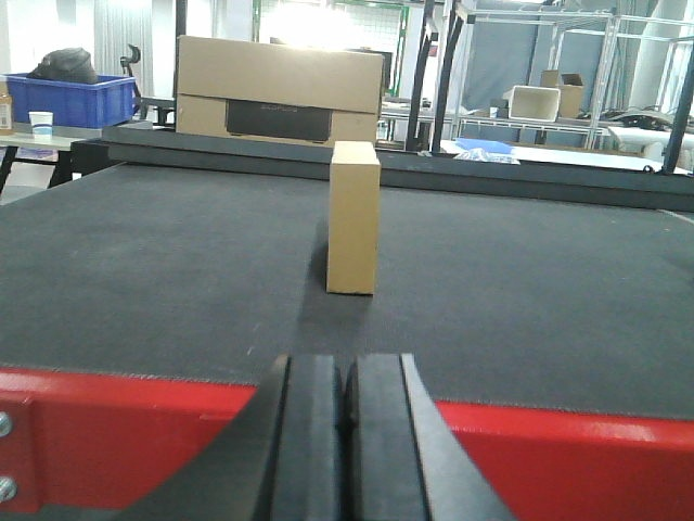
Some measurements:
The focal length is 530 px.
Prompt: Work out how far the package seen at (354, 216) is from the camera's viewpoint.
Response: It's roughly 56.6 cm from the lens.

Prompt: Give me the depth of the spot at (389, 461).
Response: 8.2 cm, roughly.

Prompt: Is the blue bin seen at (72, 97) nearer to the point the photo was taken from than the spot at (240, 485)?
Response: no

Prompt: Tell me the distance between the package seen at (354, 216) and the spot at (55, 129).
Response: Somewhere around 166.2 cm.

